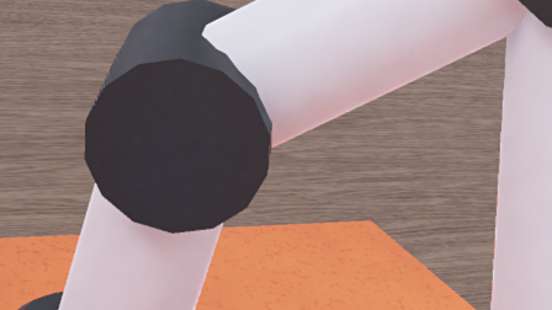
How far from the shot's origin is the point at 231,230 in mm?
814

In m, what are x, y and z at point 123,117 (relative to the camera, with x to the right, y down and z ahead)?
(-0.053, -0.013, 0.533)

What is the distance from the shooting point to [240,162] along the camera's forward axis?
53.7cm

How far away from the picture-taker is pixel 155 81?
20.78 inches

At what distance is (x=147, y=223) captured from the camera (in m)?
0.548

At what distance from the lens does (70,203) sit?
9.569 ft

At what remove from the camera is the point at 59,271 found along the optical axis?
0.719 m

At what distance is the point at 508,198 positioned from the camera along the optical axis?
1.800 ft

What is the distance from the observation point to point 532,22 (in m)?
0.527

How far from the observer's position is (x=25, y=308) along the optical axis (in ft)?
2.008
